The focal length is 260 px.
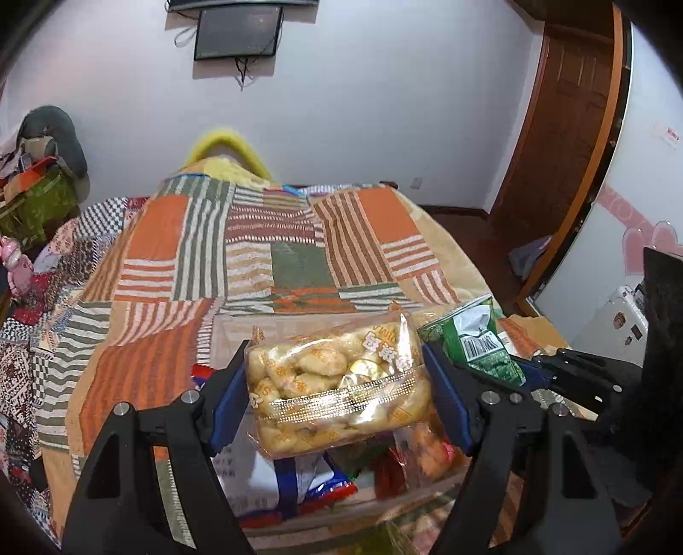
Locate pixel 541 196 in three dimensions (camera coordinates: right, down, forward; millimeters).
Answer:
(1463, -592, 1457)

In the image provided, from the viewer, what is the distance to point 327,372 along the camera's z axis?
91mm

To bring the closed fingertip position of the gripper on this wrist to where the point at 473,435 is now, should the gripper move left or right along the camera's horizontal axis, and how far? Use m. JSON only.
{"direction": "right", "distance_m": 0.038}

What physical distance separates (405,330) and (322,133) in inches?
56.35

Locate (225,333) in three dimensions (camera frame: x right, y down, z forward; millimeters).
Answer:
(-87, 42, 180)

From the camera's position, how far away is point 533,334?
32.0 centimetres

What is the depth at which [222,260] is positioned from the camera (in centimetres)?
42.3

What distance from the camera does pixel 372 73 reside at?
43.14 inches

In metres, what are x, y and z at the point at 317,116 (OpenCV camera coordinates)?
(-0.130, -0.845, 1.204)

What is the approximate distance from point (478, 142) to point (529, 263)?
959 millimetres

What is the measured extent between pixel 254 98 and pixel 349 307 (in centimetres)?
119.4

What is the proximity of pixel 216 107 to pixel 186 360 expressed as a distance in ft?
4.170

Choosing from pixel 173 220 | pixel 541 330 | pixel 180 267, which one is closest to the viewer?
pixel 541 330

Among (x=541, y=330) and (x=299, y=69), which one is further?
(x=299, y=69)

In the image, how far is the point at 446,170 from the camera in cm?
169.4

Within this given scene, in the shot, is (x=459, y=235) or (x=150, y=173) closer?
(x=150, y=173)

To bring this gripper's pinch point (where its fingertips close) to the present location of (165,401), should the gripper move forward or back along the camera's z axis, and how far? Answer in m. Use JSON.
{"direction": "forward", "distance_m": 0.059}

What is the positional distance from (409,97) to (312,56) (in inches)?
24.18

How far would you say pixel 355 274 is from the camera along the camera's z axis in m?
0.486

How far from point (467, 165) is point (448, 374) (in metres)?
2.058

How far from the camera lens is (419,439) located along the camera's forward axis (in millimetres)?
146

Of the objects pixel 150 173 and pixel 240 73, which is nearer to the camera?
pixel 240 73

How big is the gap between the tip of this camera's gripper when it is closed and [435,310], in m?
0.134

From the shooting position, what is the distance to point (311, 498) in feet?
0.360

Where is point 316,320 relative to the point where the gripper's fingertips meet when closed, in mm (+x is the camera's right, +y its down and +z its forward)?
(-20, 0, 77)

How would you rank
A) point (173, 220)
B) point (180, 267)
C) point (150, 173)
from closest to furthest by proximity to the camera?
point (180, 267)
point (173, 220)
point (150, 173)

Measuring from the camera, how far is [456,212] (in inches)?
78.60
